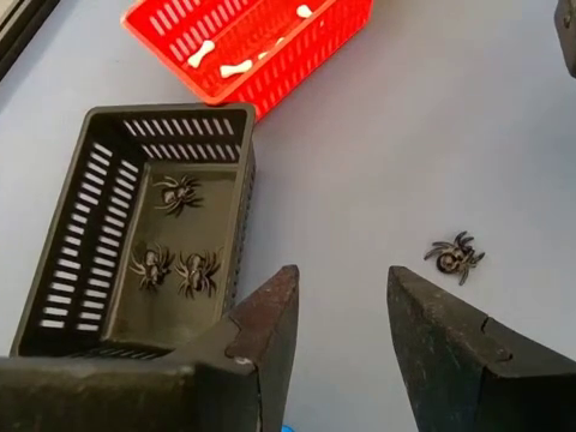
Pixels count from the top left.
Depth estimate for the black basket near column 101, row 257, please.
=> Around 9.9 inches
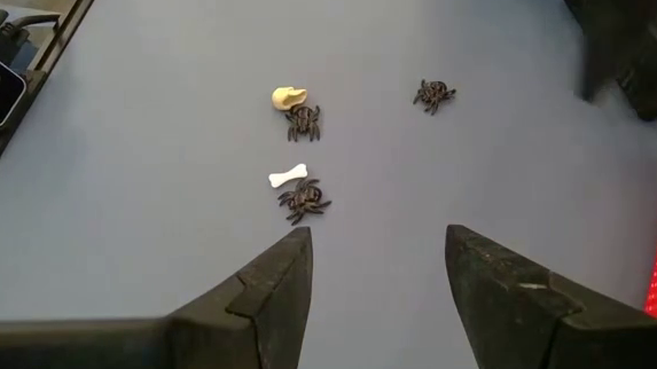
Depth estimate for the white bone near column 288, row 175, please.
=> Around 9.7 inches
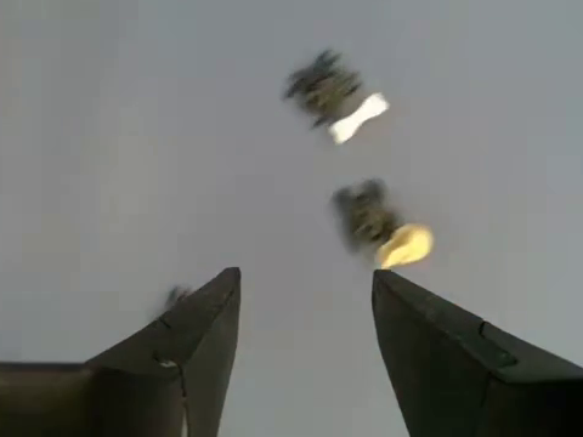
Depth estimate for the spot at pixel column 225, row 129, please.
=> Around 6.7 inches
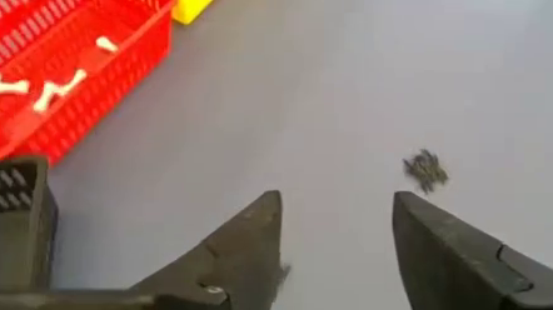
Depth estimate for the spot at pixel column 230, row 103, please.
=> Around 12.1 inches
